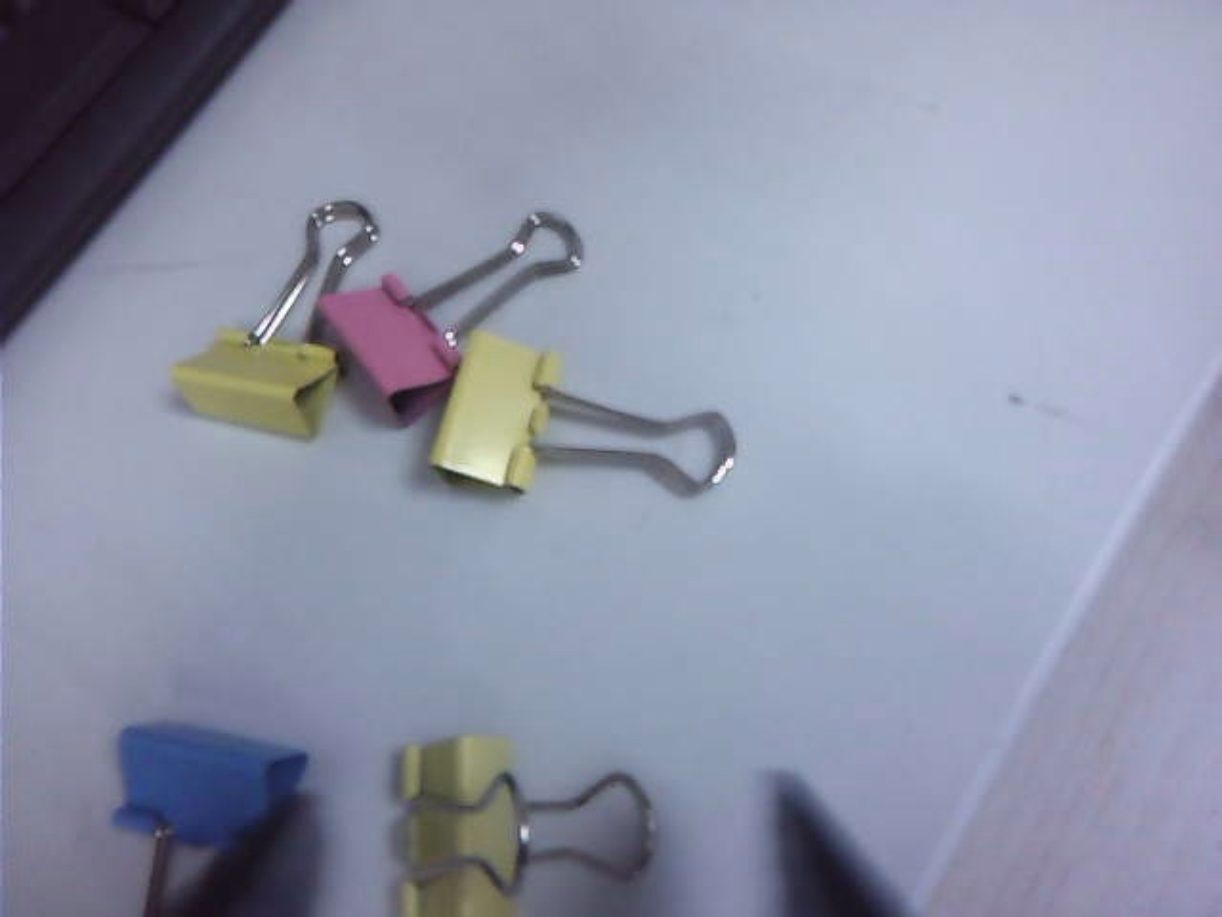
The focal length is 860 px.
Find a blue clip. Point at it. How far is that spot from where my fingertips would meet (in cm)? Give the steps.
Where the fingertips would meet: at (542, 808), depth ≈ 9.5 cm
Blue clip: at (207, 774), depth ≈ 13.0 cm
Ahead = object depth - fingertip depth = 13.0 - 9.5 = 3.5 cm
Right of the fingertips ≈ -5.4 cm
Down from the fingertips ≈ 0.9 cm
Straight-line distance = √(ahead² + right² + down²) = √(3.5² + (-5.4)² + 0.9²) = 6.5 cm
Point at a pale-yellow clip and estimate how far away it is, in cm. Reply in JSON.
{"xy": [461, 841], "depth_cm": 12.4}
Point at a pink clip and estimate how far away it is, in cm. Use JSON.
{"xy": [386, 344], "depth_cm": 14.9}
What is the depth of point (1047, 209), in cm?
15.0
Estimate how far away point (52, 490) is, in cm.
15.7
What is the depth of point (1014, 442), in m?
0.137
